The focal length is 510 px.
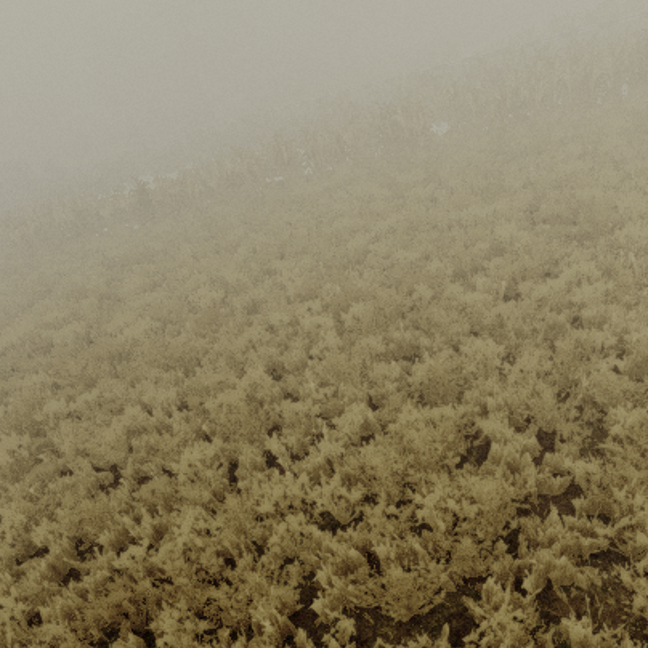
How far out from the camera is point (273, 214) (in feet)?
52.7

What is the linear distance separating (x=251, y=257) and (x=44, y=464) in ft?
26.2

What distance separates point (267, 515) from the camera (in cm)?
575

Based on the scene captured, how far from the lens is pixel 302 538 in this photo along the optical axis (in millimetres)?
5113

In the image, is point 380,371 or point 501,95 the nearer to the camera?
point 380,371

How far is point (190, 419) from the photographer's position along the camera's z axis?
7648mm

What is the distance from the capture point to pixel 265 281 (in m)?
11.8

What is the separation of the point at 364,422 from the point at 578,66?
16.8 meters

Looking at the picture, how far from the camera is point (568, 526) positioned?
4625 mm

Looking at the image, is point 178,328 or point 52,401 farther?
point 178,328

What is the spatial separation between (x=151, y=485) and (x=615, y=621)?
4839mm

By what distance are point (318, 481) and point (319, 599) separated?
5.70 ft

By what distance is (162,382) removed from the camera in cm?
906

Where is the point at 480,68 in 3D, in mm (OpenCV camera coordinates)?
(7142, -11708, 25478)

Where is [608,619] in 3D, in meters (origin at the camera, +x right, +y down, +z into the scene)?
(2.21, 2.32, 3.96)

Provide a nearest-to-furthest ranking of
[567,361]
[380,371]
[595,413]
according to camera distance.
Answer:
[595,413] < [567,361] < [380,371]

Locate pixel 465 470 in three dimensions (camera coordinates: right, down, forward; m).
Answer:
(1.41, 1.50, 5.15)

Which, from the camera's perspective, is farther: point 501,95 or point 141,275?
point 501,95

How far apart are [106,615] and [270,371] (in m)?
4.62

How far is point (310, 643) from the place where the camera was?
407 cm

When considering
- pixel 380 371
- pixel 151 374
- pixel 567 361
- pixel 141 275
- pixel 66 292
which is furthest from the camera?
pixel 66 292

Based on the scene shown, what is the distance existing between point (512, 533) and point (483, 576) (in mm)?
632
